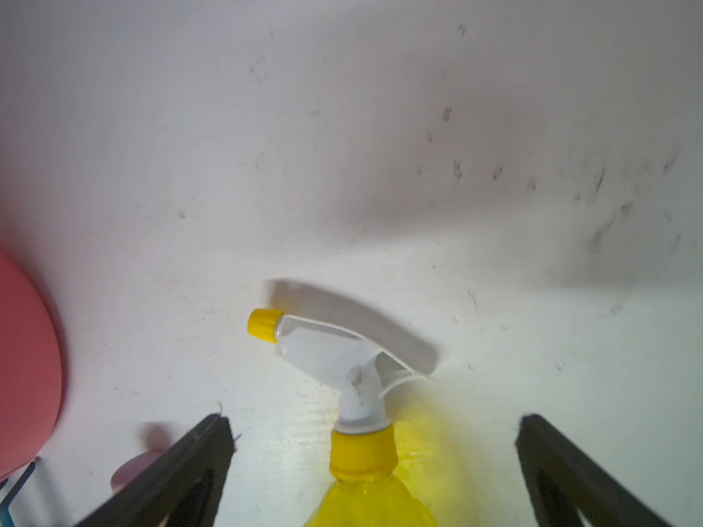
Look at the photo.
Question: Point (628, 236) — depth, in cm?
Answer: 11.8 centimeters

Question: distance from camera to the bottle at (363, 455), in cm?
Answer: 12.9 centimeters

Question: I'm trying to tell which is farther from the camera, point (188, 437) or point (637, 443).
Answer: point (637, 443)

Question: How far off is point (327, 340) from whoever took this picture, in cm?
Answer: 14.2 centimeters

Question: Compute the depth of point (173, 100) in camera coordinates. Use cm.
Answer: 16.5 centimeters

